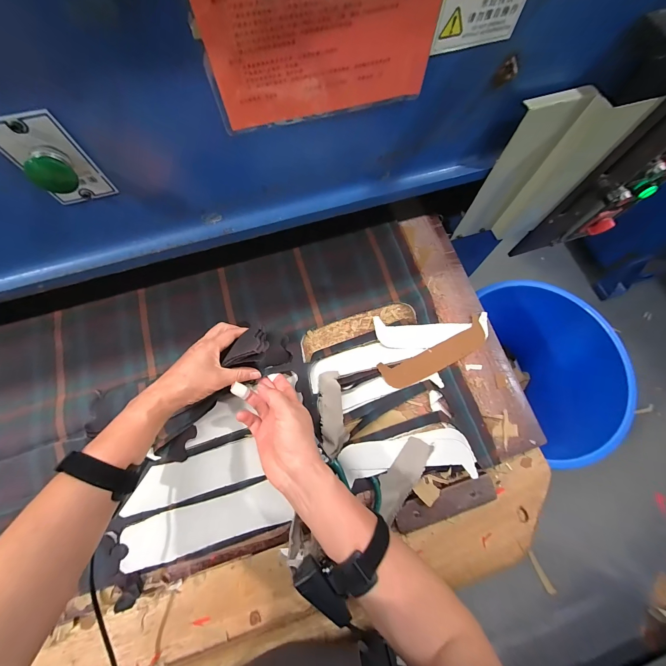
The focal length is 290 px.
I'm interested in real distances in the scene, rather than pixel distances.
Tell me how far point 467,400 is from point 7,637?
0.525m

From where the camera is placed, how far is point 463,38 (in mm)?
291

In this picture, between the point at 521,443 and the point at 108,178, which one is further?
the point at 521,443

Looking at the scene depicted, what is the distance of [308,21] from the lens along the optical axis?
0.245 m

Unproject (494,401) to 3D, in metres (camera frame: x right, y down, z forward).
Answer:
(0.256, 0.108, 0.463)

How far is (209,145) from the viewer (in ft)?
1.050

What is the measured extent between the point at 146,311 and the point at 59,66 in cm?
32.3

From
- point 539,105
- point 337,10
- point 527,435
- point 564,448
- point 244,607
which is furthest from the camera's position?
point 564,448

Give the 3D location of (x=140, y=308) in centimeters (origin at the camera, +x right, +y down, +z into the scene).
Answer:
(-32.0, -4.1, 48.6)

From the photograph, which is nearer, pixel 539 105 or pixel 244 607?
pixel 539 105

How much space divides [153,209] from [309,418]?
331 mm

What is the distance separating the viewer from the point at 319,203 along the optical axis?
1.374 feet

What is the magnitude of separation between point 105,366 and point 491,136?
0.665 metres

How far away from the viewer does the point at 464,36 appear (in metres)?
0.290

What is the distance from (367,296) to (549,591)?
167.9 cm

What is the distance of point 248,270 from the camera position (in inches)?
20.14

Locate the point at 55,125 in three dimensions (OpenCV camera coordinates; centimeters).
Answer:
(-24.8, -18.5, 26.2)

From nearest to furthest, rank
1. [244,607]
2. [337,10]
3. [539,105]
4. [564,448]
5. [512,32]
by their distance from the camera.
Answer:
[337,10] → [512,32] → [539,105] → [244,607] → [564,448]

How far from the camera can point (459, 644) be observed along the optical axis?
0.282 m

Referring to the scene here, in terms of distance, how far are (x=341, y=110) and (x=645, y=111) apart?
1.322ft

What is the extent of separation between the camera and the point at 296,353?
463 mm

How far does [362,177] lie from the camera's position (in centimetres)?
41.6
